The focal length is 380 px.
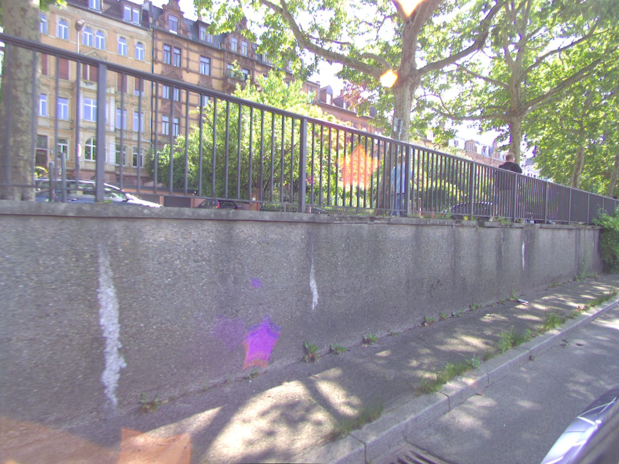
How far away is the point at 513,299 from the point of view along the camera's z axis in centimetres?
746

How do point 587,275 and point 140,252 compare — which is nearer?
point 140,252

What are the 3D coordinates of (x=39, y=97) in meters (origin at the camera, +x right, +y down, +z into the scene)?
(-1.73, -0.83, 2.32)

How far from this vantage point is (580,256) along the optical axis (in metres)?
11.0

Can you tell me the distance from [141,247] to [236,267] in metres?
0.84

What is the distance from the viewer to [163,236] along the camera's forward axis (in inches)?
111

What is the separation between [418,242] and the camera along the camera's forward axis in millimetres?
5349

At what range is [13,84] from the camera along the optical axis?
2.24m

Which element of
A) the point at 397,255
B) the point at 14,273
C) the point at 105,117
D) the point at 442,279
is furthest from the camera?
the point at 442,279

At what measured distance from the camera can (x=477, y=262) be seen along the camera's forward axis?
659cm

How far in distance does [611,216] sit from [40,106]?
1546cm

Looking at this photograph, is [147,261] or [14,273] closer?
[14,273]

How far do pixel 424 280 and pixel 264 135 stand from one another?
3085mm

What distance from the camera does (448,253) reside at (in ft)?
19.5

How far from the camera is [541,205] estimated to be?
9.27 metres

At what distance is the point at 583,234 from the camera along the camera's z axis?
11.2 metres

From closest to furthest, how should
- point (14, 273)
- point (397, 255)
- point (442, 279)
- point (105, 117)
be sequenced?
point (14, 273)
point (105, 117)
point (397, 255)
point (442, 279)

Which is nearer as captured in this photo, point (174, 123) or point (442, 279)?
point (174, 123)

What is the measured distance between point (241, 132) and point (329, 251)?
59.1 inches

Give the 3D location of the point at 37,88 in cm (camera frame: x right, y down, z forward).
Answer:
(-176, -89, 235)

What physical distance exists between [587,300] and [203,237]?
775 centimetres

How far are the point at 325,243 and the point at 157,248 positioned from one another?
5.98 feet

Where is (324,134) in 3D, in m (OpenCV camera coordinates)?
(0.15, -1.02, 4.19)
